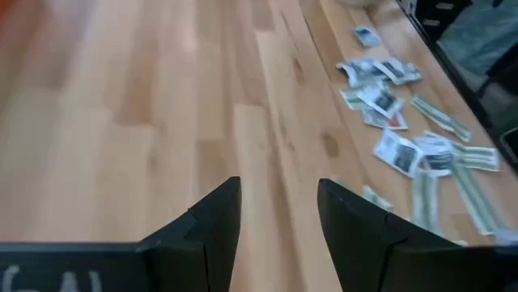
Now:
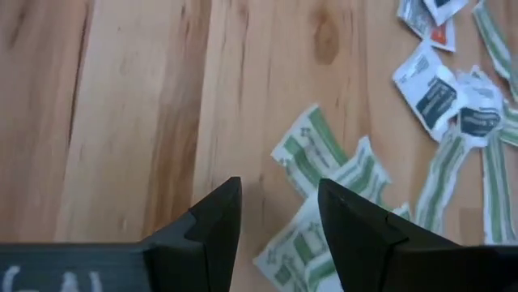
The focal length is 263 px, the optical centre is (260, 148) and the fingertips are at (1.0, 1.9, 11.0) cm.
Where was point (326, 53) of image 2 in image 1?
[333, 153]
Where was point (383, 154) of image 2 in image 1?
[381, 192]
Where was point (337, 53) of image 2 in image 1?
[339, 151]
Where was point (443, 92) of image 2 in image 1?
[407, 151]
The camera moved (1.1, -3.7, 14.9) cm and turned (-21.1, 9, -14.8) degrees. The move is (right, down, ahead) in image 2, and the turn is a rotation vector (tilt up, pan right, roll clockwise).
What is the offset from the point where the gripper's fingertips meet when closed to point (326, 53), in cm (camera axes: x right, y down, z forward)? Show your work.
Match in image 1: (333, 153)
Lens distortion: small
With the camera's turn undone = (333, 153) rotated by (21.1, -9, 14.8) degrees = (302, 69)
Parallax in x = 302 - 326 = -24 px
Pixels from centre = 302 - 260 = 42 px
Depth = (focal length * move right - pixels from centre * move ahead) / parallax = (263 * 1.1 - 42 * 14.9) / (-24) = (289.3 - 625.8) / (-24) = -336.5 / (-24) = 14.0 cm
Right of the camera = (x - centre x) * depth / focal length = (326 - 260) * 14.0 / 263 = 3.5 cm
Down from the camera = (y - centre y) * depth / focal length = (53 - 148) * 14.0 / 263 = -5.1 cm
From the fingertips = (right, down, depth) - fingertips = (3.5, -5.1, 14.0) - (1.0, 1.9, 11.0) = (2.5, -7.0, 3.0) cm
Between the fingers? no
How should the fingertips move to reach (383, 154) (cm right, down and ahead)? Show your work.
Match in image 1: (381, 192)
Lens distortion: small
With the camera's turn undone = (381, 192) rotated by (21.1, -9, 14.8) degrees = (331, 118)
Parallax in x = 331 - 383 = -52 px
Pixels from centre = 331 - 260 = 71 px
Depth = (focal length * move right - pixels from centre * move ahead) / parallax = (263 * 1.1 - 71 * 14.9) / (-52) = (289.3 - 1057.9) / (-52) = -768.6 / (-52) = 14.8 cm
Right of the camera = (x - centre x) * depth / focal length = (383 - 260) * 14.8 / 263 = 6.9 cm
Down from the camera = (y - centre y) * depth / focal length = (154 - 148) * 14.8 / 263 = 0.3 cm
From the fingertips = (right, down, depth) - fingertips = (6.9, 0.3, 14.8) - (1.0, 1.9, 11.0) = (5.9, -1.6, 3.8) cm
Between the fingers? no
